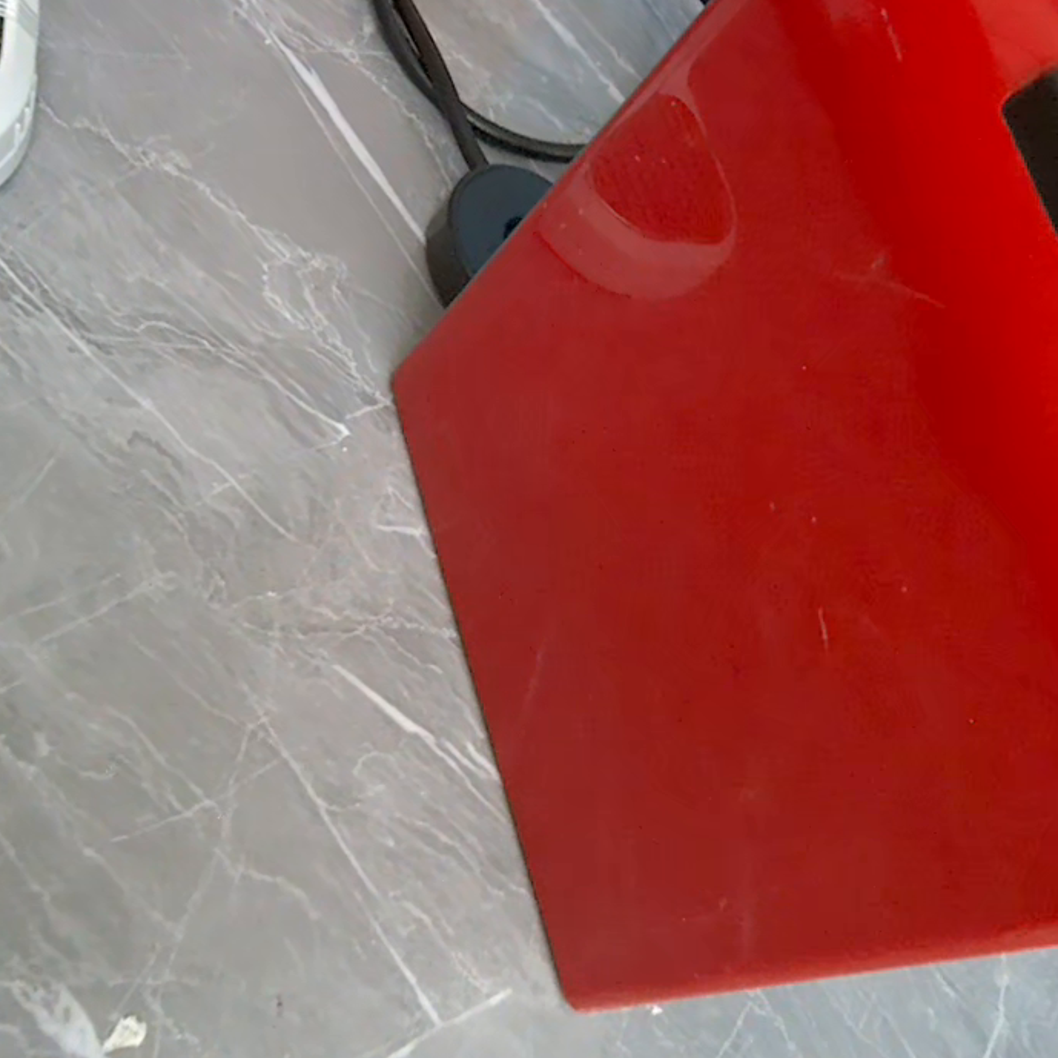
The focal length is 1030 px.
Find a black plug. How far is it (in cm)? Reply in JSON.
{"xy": [498, 192], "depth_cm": 33.7}
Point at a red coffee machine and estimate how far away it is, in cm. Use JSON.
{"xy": [948, 641], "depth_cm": 17.9}
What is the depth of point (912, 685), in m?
0.184
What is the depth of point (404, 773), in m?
0.271
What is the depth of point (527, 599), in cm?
27.0
